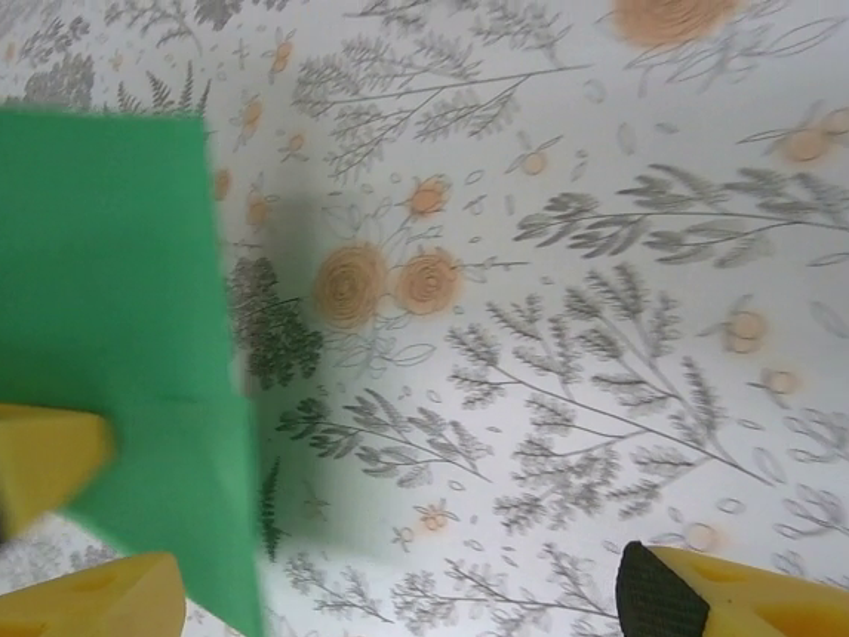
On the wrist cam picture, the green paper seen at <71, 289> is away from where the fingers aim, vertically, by 11 millimeters up.
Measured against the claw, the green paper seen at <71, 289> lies left.
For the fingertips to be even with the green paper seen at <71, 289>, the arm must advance 112 millimeters.
